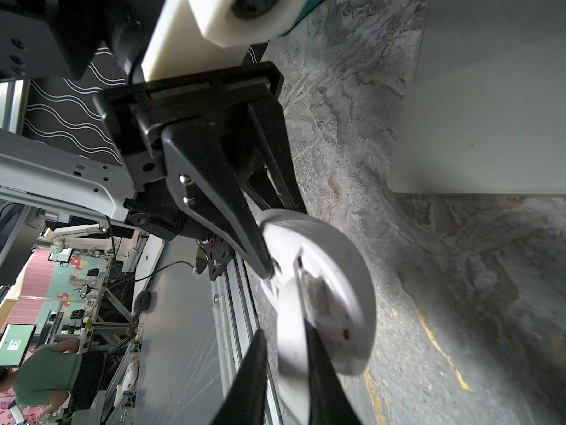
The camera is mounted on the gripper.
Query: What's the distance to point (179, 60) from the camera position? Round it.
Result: 4 in
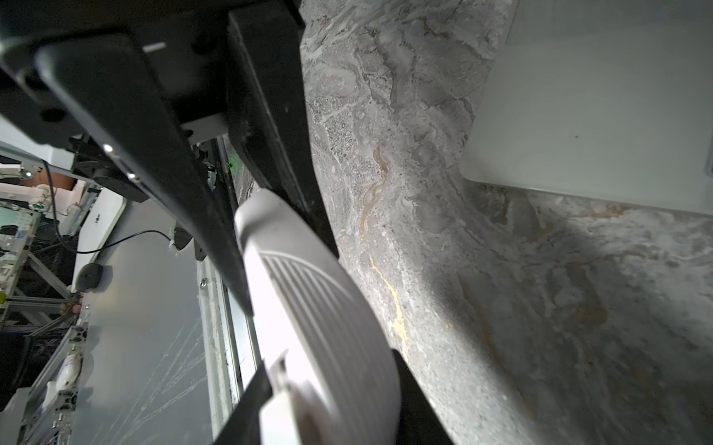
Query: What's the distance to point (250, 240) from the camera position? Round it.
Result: 3 in
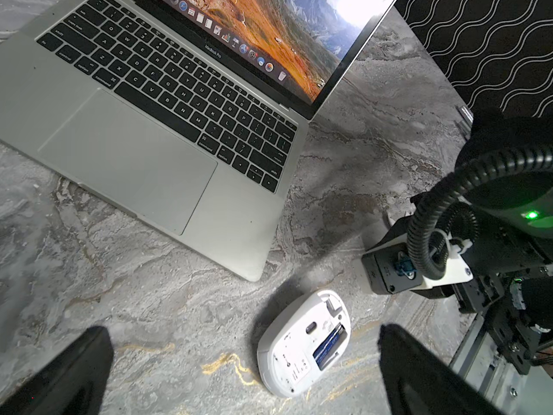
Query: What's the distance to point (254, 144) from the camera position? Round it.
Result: 13 in
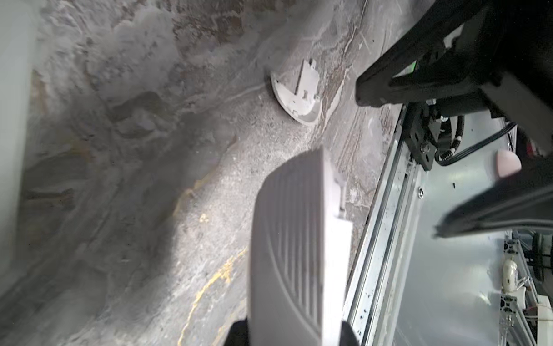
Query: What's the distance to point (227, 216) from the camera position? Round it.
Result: 7 in
